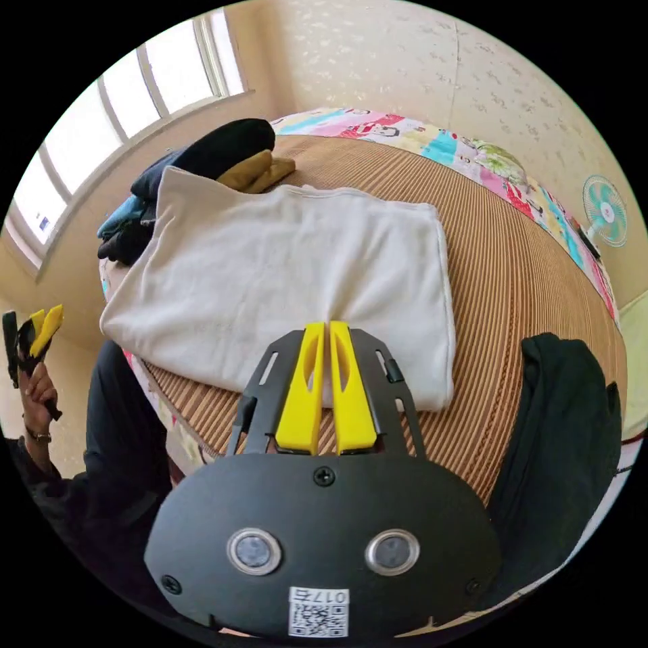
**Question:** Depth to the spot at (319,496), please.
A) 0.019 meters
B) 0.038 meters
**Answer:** B

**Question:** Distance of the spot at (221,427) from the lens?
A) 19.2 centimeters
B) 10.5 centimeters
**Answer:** A

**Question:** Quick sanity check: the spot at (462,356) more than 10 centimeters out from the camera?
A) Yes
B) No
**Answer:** A

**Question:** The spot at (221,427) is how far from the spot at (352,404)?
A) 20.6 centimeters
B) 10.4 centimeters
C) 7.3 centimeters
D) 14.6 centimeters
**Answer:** A

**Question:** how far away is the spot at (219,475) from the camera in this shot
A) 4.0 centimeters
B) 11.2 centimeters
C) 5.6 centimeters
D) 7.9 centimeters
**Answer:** A

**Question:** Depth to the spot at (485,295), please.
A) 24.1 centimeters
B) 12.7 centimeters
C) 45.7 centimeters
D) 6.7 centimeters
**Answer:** A

